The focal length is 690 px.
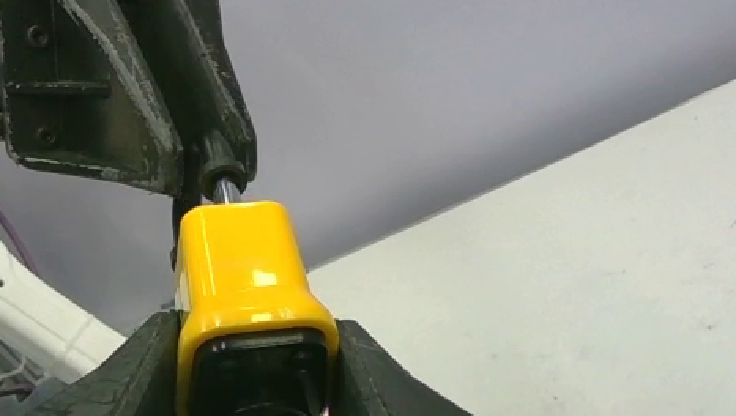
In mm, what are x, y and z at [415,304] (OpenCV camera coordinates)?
(49, 106, 753)

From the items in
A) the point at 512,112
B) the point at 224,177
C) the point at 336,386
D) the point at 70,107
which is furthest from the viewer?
the point at 512,112

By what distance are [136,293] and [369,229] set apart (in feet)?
1.024

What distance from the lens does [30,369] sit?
81.7 centimetres

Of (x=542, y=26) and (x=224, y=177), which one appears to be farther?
(x=542, y=26)

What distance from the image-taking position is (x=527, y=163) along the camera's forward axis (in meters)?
0.913

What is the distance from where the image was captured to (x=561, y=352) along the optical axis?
0.656m

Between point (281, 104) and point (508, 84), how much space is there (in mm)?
271

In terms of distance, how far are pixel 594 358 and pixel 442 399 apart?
1.924 feet

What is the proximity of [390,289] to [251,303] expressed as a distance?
0.673 meters

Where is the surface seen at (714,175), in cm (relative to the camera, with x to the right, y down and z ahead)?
(35.7, -3.2, 77.2)

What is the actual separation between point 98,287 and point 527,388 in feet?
1.706

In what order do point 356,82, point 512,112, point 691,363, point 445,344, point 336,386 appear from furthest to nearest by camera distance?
point 512,112 → point 356,82 → point 445,344 → point 691,363 → point 336,386

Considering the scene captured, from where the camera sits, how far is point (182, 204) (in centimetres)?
16.7

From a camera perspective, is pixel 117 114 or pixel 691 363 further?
pixel 691 363

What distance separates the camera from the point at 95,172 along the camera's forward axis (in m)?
0.191

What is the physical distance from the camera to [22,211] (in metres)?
0.736

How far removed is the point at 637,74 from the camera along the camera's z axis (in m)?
0.892

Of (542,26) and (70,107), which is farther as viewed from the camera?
(542,26)

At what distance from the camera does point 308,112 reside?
30.70 inches

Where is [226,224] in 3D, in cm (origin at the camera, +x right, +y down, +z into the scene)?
(-2.7, 0.3, 13.0)

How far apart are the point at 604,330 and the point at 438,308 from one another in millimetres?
163

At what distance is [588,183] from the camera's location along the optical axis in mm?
817
